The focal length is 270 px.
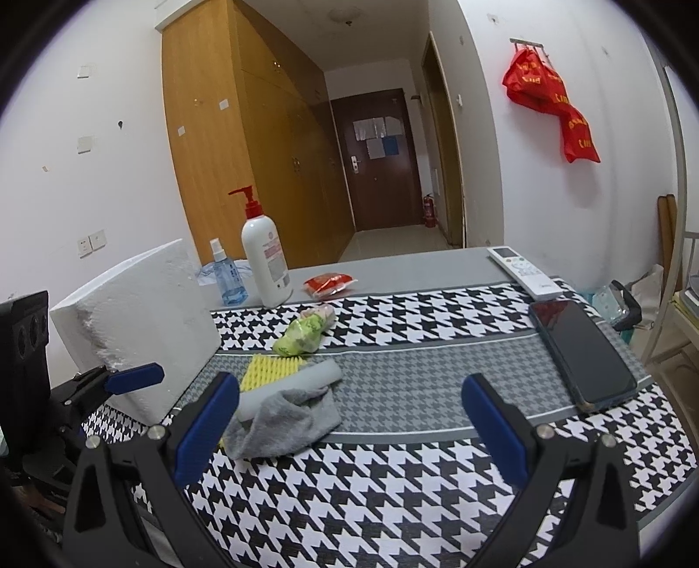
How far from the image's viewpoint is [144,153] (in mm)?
1057

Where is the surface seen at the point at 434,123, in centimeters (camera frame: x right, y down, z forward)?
(86.5, -178.9, 223.3)

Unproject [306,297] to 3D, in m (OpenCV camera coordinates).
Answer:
(-0.072, 0.000, 0.440)

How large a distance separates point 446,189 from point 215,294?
2515mm

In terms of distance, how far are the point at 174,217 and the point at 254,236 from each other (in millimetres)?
1451

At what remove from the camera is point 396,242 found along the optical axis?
312.6 cm

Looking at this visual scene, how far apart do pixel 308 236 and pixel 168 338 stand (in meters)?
1.916

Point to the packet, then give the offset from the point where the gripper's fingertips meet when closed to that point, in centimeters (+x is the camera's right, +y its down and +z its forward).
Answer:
[304,334], offset (-5.0, 0.4, 15.6)

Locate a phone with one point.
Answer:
[581,354]

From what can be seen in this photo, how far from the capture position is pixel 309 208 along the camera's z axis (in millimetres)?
2142

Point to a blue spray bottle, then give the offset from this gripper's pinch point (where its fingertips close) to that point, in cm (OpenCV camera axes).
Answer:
[227, 275], offset (-22.5, -7.6, 32.6)

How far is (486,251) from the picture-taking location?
0.469 m

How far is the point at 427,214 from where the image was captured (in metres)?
3.443

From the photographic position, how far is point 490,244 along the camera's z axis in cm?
137.8

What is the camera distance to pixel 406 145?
3223mm

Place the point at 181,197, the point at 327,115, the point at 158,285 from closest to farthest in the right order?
the point at 158,285 → the point at 181,197 → the point at 327,115

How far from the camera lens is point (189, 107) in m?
1.118

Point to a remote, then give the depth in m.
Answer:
(524, 271), 0.328 m

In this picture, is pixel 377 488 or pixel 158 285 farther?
pixel 158 285

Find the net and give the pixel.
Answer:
(273,367)

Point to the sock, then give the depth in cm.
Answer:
(284, 420), 18.2 cm

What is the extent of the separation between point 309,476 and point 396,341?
0.173 metres

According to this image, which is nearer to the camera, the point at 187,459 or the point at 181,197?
the point at 187,459
